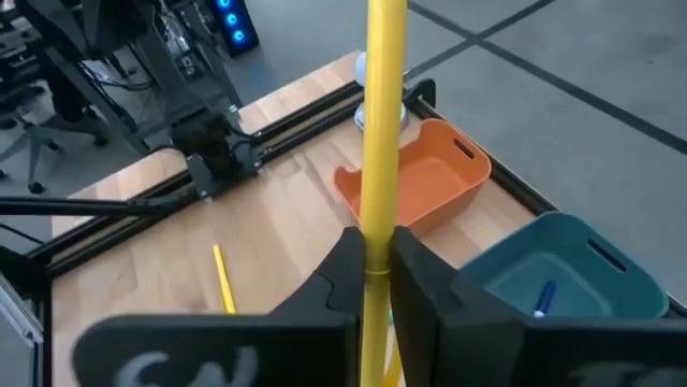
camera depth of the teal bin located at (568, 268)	43.7 centimetres
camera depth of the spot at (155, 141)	192.7 centimetres
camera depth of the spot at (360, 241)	9.2 centimetres
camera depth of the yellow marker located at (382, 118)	9.1 centimetres
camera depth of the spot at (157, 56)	53.2 centimetres
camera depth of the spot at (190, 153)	56.4 centimetres
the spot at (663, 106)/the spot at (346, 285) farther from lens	the spot at (663, 106)
